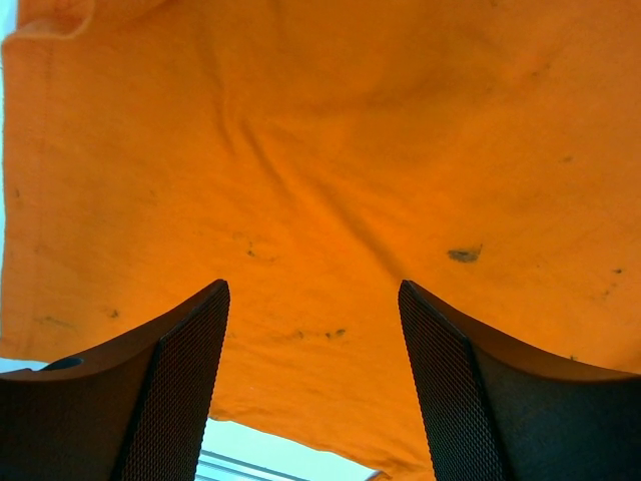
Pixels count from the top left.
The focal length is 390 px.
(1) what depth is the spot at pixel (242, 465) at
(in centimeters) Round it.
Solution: 41 centimeters
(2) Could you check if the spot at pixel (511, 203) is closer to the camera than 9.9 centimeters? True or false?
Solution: false
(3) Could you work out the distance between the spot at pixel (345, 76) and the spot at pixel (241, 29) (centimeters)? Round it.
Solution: 5 centimeters
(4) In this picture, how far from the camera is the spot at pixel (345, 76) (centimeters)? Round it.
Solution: 20 centimeters
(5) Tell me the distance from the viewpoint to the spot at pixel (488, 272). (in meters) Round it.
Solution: 0.27 meters
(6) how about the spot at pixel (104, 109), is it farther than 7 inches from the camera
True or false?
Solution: true
